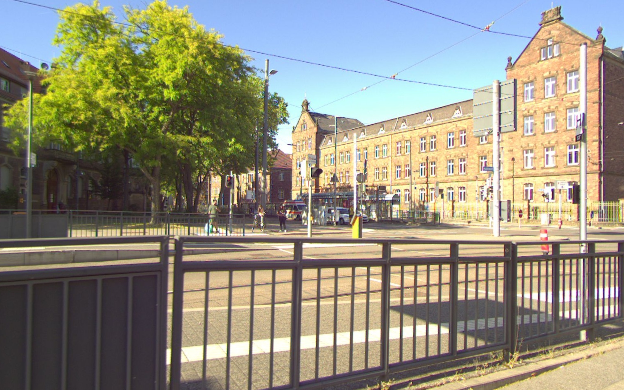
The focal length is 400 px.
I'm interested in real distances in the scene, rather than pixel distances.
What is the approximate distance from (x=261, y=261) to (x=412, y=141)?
2283 inches

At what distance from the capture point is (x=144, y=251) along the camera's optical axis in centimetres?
1049

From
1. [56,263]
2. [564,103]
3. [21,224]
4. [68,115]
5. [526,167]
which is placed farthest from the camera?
[526,167]

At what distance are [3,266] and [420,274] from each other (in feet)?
29.5

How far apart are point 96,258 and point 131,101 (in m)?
18.9

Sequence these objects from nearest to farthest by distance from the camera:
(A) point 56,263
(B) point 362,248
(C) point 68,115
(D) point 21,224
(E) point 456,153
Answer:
(A) point 56,263 < (D) point 21,224 < (B) point 362,248 < (C) point 68,115 < (E) point 456,153

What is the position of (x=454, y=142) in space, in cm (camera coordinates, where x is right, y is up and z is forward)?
(2011, 716, 5828)

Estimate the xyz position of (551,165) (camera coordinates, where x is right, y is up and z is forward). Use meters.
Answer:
(26.61, 3.15, 46.26)

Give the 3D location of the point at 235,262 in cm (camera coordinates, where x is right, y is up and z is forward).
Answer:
(-191, -160, 983)

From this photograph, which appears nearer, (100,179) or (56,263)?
(56,263)

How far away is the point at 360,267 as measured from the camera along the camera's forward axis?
9.19 meters

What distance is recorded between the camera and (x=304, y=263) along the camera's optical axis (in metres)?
9.70

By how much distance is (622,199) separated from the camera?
4133 centimetres

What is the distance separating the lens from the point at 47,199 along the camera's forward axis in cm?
4359

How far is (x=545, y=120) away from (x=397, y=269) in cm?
5153

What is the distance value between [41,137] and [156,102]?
21.8 ft

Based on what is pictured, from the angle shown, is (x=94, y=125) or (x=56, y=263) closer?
(x=56, y=263)

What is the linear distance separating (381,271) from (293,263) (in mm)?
2169

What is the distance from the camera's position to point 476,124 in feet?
67.9

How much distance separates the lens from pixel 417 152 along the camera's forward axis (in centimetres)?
6350

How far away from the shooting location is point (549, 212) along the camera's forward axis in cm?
4456

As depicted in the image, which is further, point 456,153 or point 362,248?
point 456,153

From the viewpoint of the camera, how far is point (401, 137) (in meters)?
66.4
